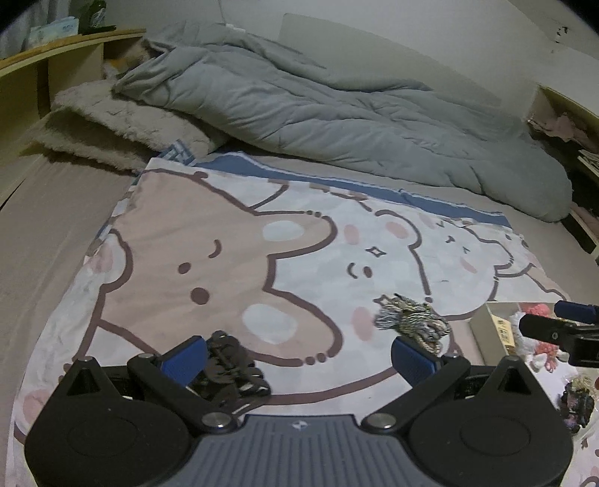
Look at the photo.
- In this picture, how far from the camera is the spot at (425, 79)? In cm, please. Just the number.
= 93.5
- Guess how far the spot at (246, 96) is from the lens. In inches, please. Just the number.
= 21.1
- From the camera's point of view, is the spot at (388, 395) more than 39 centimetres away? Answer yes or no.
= no
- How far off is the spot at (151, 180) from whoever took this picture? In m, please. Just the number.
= 0.415
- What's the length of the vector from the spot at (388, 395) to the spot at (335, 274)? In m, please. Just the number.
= 0.186
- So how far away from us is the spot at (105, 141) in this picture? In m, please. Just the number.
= 0.450
